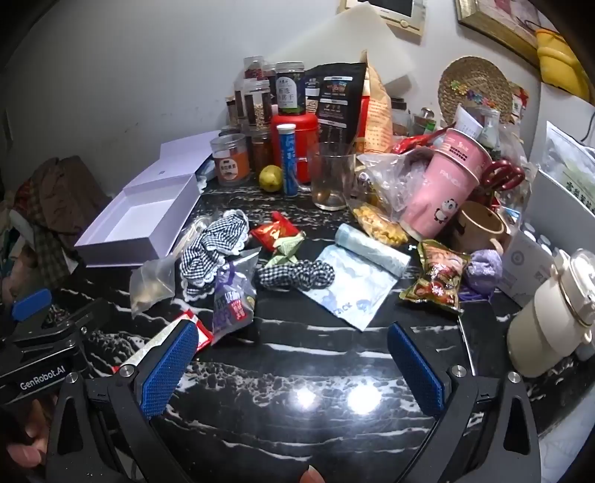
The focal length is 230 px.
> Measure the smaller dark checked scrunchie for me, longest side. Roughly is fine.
Physically, the smaller dark checked scrunchie is about 10 centimetres in length.
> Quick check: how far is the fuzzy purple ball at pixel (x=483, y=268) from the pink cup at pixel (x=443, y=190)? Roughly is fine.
The distance separating the fuzzy purple ball and the pink cup is roughly 12 centimetres.
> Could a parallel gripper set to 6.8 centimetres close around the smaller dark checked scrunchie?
yes
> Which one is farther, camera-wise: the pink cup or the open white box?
Of the pink cup and the open white box, the camera is farther from the open white box.
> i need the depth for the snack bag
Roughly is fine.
The estimated depth of the snack bag from the camera is 24 centimetres.
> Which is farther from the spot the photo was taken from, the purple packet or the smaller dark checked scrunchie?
Of the purple packet and the smaller dark checked scrunchie, the more distant from the viewpoint is the smaller dark checked scrunchie.
